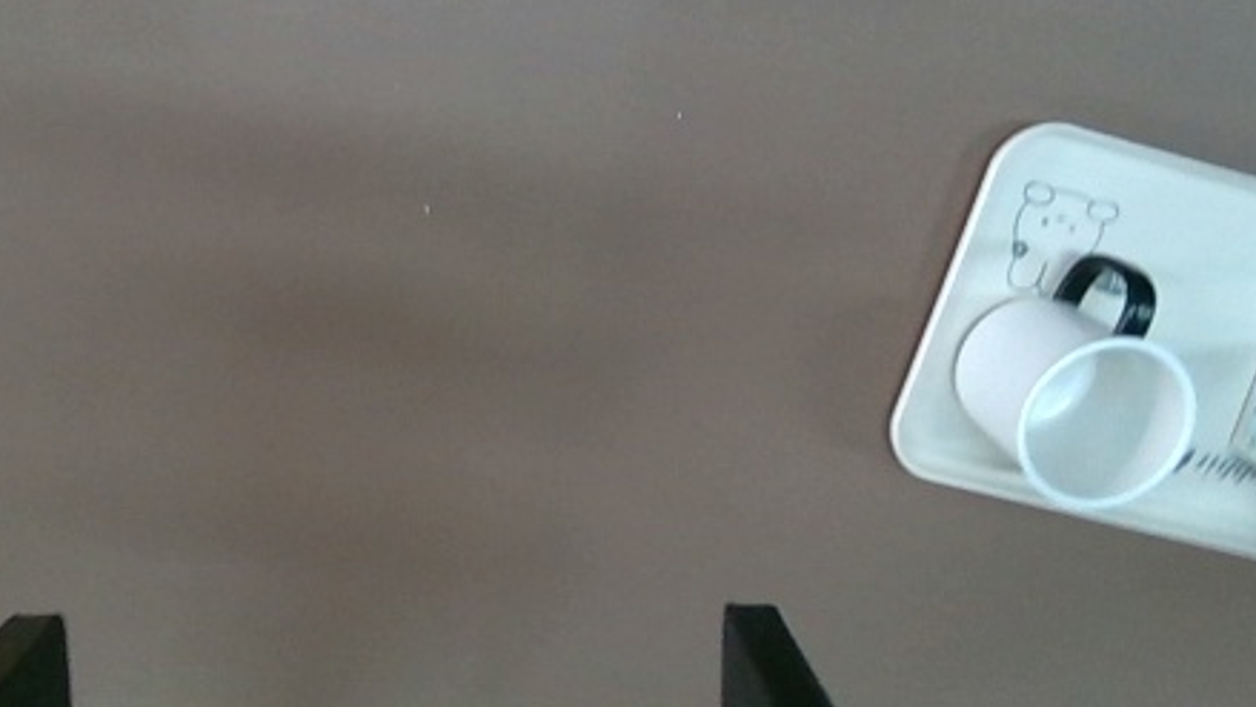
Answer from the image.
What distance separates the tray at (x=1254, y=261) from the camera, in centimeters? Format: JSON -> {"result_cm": 64.1}
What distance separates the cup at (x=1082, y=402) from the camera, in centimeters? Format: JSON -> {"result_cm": 64.5}
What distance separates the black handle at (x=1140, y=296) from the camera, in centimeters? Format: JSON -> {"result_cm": 61.1}
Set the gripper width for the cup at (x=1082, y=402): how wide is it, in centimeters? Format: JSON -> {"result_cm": 9.6}
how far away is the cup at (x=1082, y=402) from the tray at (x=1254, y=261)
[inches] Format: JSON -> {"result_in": 5.1}
